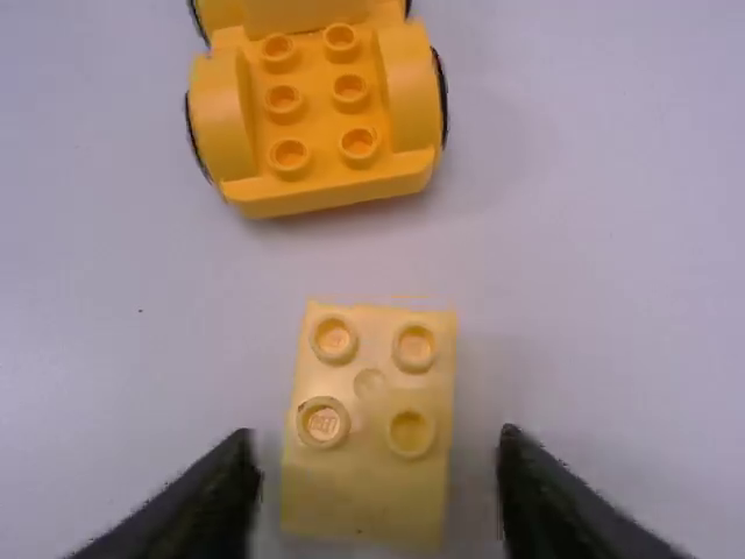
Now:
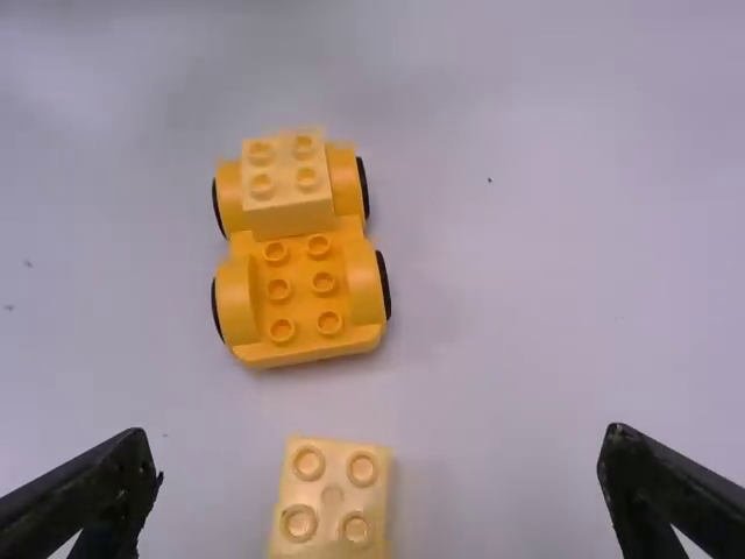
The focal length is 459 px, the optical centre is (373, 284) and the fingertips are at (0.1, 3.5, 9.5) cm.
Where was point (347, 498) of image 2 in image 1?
[393, 388]
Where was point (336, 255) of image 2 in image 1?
[368, 53]
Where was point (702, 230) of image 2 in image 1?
out of view
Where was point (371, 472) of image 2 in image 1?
[429, 351]
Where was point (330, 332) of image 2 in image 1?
[360, 156]
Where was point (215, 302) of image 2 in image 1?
[191, 117]
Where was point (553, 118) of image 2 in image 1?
out of view
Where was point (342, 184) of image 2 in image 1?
out of view
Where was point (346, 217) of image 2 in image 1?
[379, 4]
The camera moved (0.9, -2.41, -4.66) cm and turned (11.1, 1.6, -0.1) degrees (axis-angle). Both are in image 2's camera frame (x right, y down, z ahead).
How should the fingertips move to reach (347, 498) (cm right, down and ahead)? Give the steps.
Same point in image 1: (393, 388)
Lens distortion: small
Corrected for the turn = (393, 388) rotated by (-11.1, -1.6, 0.1) degrees = (381, 487)
Parallax in x = 381 - 347 = 34 px
Pixels from centre = 381 - 373 = 8 px
Depth = (focal length * move right - pixels from centre * move ahead) / parallax = (459 * 0.9 - 8 * (-4.66)) / 34 = (413.1 - (-37.28)) / 34 = 450.38 / 34 = 13.2 cm
Right of the camera = (x - centre x) * depth / focal length = (347 - 373) * 13.2 / 459 = -0.7 cm
Down from the camera = (y - centre y) * depth / focal length = (498 - 284) * 13.2 / 459 = 6.2 cm
Offset = (right, down, depth) - fingertips = (-0.7, 6.2, 13.2) - (0.1, 3.5, 9.5) = (-0.8, 2.7, 3.7) cm
Would the fingertips close on that exact spot? no
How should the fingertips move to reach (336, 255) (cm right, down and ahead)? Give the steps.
Same point in image 1: (368, 53)
Lens distortion: small
Corrected for the turn = (368, 53) rotated by (-11.1, -1.6, 0.1) degrees = (356, 156)
Parallax in y = 156 - 255 = -99 px
Pixels from centre = 156 - 284 = -128 px
Depth = (focal length * move down - pixels from centre * move ahead) / parallax = (459 * (-2.41) - (-128) * (-4.66)) / (-99) = (-1106.19 - 596.48) / (-99) = -1702.67 / (-99) = 17.2 cm
Right of the camera = (x - centre x) * depth / focal length = (336 - 373) * 17.2 / 459 = -1.4 cm
Down from the camera = (y - centre y) * depth / focal length = (255 - 284) * 17.2 / 459 = -1.1 cm
Offset = (right, down, depth) - fingertips = (-1.4, -1.1, 17.2) - (0.1, 3.5, 9.5) = (-1.5, -4.6, 7.7) cm
Would the fingertips close on that exact spot? no
